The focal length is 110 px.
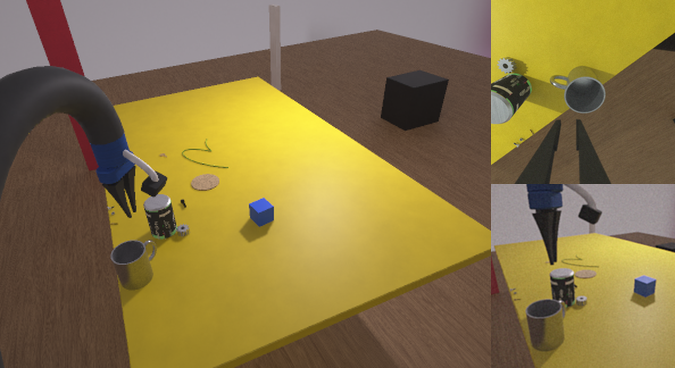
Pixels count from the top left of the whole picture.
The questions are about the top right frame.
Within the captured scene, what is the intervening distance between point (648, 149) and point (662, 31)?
197.6 cm

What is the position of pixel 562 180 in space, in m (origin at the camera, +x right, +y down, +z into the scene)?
(-0.379, 1.623, 1.969)

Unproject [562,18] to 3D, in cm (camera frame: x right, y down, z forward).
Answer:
(-4.4, -15.6, 22.7)

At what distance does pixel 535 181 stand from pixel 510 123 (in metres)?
0.349

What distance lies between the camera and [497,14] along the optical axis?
0.704 ft

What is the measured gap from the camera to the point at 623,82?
118.4cm

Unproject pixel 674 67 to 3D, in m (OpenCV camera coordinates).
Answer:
(0.927, -0.254, 1.146)

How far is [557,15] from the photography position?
0.224 m

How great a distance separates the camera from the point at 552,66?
0.884 feet

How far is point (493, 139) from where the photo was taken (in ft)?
1.197

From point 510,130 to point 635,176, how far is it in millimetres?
2532

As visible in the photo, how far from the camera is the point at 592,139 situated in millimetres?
1535

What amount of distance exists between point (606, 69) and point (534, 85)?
0.198 m

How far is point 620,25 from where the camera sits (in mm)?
242

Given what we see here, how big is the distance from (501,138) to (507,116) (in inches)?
9.90

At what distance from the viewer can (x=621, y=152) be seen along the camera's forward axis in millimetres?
1704

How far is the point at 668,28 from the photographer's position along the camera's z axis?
0.252 meters
